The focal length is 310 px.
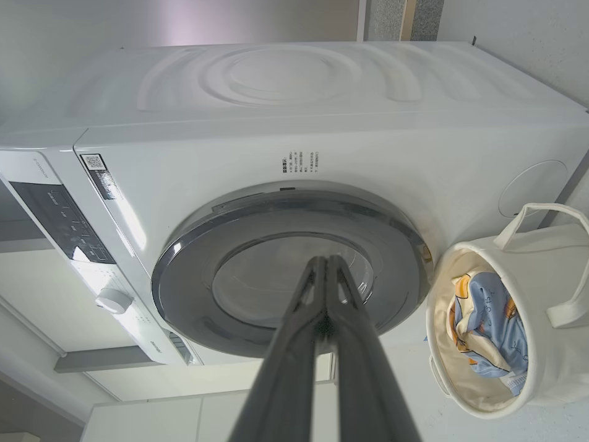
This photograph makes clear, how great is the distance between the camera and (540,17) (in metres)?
0.50

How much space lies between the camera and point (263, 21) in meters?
1.07

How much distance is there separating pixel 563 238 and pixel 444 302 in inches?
9.74

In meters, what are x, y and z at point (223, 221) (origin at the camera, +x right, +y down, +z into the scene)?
(-0.091, 0.001, 0.407)

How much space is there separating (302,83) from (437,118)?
0.22m

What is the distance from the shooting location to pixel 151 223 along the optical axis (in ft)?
1.50

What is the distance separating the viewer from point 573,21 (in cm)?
43.4

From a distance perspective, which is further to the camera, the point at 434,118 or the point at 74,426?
the point at 74,426

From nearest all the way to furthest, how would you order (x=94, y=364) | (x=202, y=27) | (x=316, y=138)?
1. (x=316, y=138)
2. (x=202, y=27)
3. (x=94, y=364)

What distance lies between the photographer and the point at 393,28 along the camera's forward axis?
907 millimetres

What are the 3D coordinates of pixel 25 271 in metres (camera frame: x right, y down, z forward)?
(-1.318, 0.248, 1.592)

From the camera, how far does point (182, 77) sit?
522 millimetres

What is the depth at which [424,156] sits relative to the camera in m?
0.40

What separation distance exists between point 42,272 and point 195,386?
1.37 m

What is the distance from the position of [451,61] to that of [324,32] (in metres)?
0.66

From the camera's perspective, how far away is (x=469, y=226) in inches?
19.50

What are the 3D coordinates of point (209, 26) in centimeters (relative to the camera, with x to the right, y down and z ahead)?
(-29.5, -67.7, 107.6)

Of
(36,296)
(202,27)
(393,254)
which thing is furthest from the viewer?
(36,296)

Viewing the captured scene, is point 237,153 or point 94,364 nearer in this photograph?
point 237,153

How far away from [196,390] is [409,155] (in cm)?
262.2

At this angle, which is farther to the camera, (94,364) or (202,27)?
(94,364)

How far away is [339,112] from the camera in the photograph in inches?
16.21

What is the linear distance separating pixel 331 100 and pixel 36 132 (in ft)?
1.26
